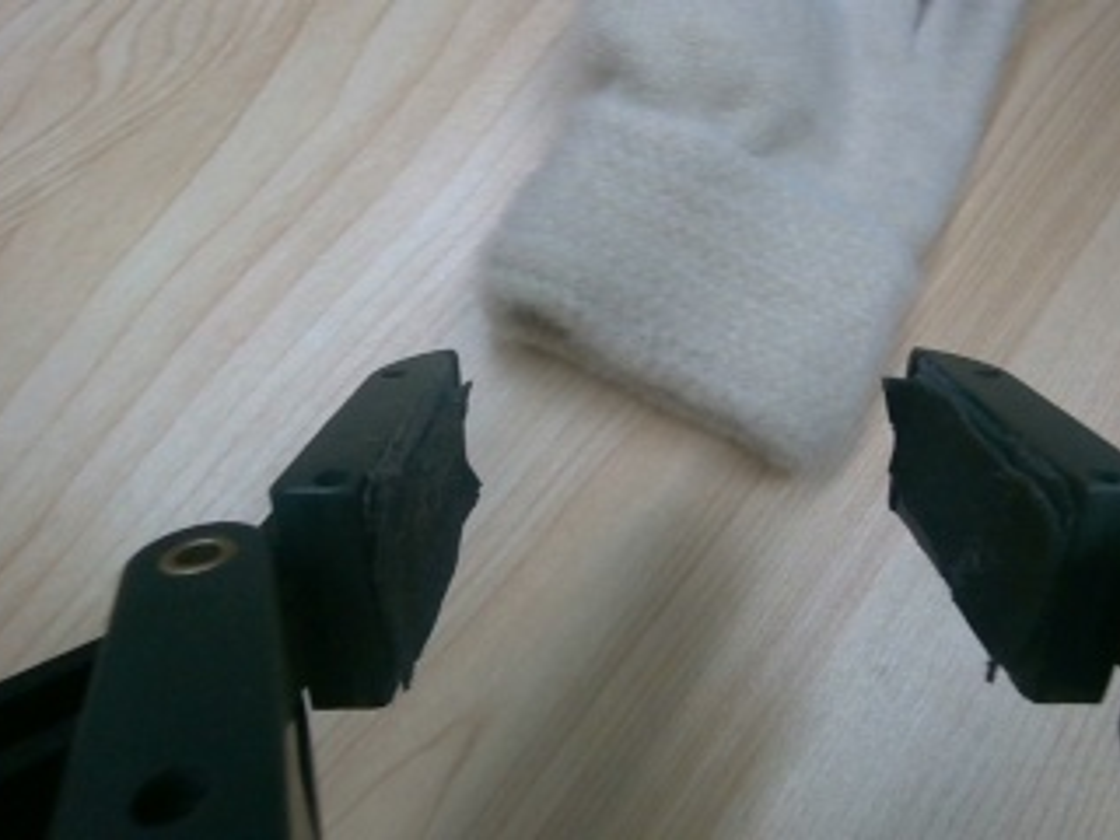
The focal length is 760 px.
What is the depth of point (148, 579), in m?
0.067
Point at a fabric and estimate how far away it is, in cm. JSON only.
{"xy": [733, 204], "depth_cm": 14.2}
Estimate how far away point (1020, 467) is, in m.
0.081
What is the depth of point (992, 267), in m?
0.166
